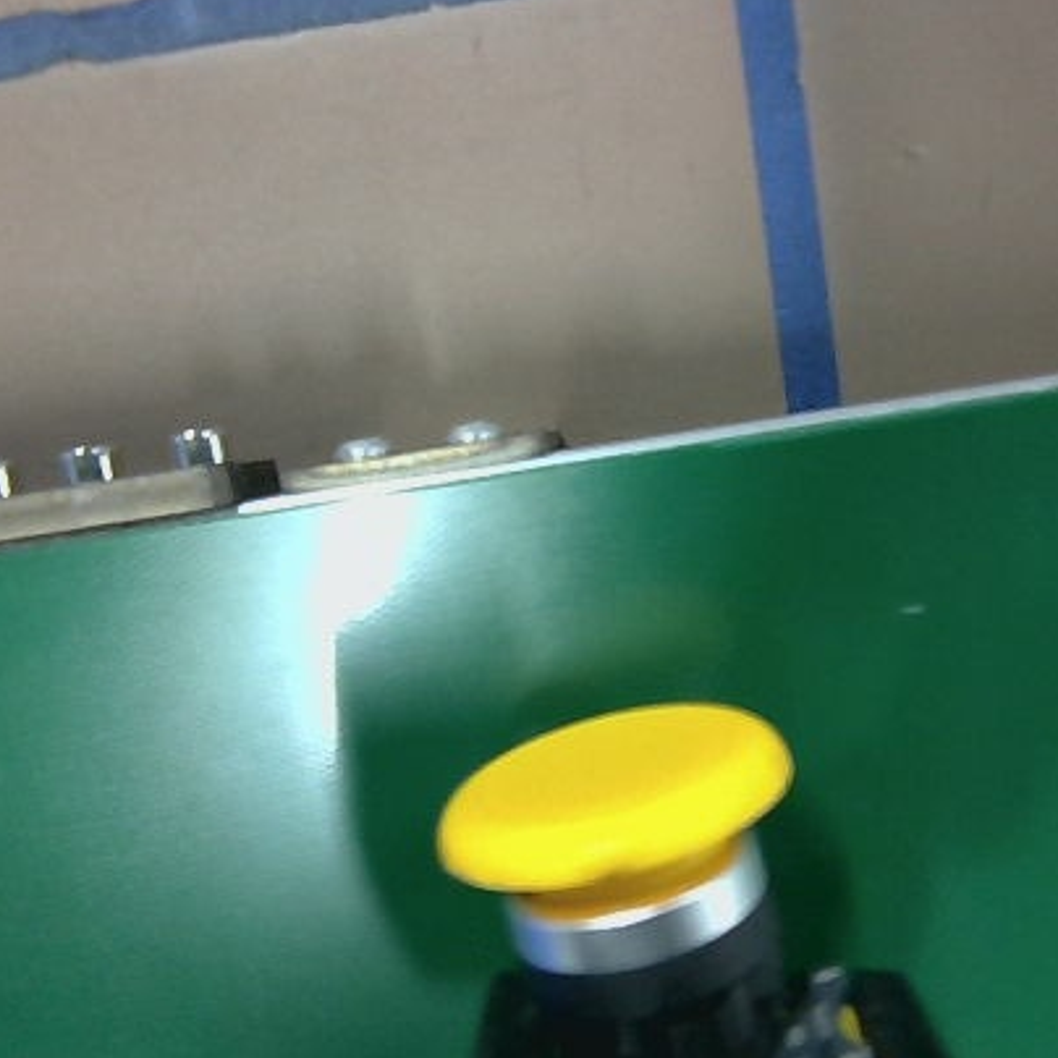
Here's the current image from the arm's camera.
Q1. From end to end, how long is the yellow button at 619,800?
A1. 4.3 centimetres

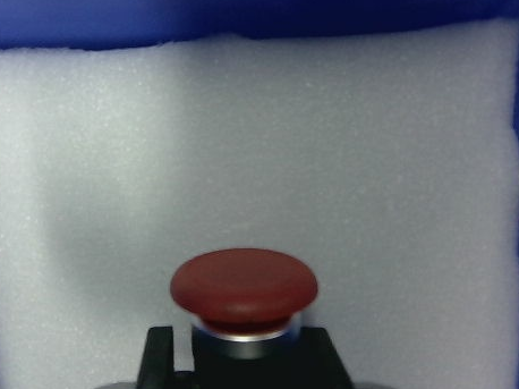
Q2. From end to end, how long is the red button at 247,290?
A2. 3.9 centimetres

